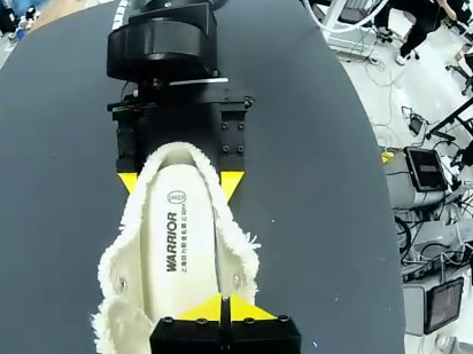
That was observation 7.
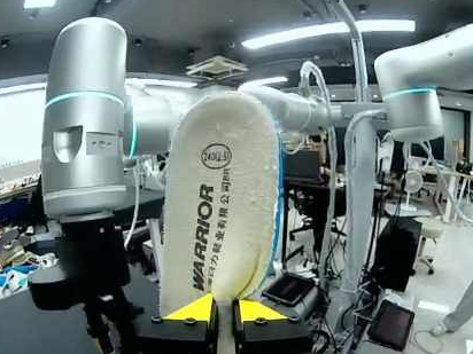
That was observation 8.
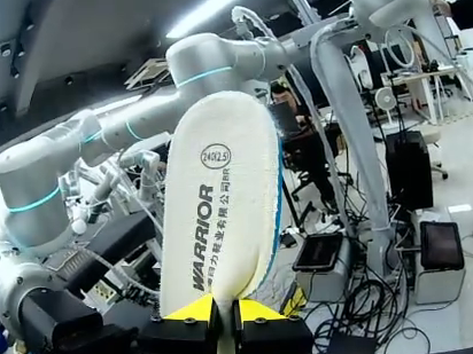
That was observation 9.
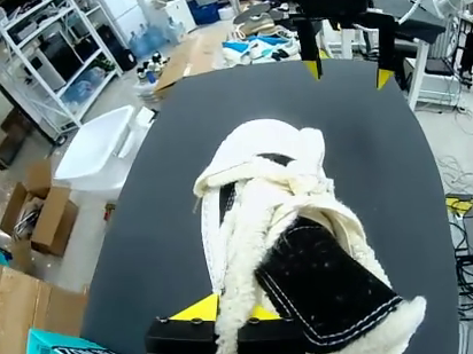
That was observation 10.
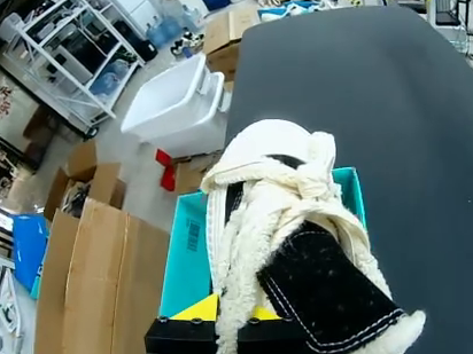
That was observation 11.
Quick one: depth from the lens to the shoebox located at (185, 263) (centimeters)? 28.7
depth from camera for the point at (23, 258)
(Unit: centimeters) 72.0
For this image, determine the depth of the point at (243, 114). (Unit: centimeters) 56.6
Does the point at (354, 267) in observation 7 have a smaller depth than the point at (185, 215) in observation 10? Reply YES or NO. YES
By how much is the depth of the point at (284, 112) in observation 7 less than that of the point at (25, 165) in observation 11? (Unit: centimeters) 281.0
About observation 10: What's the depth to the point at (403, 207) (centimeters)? 33.8
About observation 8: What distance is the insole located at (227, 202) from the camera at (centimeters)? 10.8
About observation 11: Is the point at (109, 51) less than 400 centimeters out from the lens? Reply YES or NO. YES
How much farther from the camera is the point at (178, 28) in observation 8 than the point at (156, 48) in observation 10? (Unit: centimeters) 66.0
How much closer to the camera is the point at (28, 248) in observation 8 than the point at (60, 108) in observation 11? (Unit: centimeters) 146.1
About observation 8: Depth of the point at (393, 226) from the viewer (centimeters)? 119.0
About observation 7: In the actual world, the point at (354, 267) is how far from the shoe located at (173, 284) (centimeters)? 18.4
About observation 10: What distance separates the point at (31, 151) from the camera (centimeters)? 278.6
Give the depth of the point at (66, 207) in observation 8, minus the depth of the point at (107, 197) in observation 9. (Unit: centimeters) -117.6
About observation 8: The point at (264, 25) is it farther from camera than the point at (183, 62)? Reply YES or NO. NO
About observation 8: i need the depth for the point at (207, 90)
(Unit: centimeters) 622.6
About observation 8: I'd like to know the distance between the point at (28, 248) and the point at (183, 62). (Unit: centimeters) 526.5
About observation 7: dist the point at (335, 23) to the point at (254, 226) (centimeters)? 155.1
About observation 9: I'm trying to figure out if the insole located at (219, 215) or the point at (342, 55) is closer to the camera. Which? insole located at (219, 215)
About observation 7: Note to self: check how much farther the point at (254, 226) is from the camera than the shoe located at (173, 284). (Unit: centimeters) 5.1
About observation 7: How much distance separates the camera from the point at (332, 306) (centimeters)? 20.6
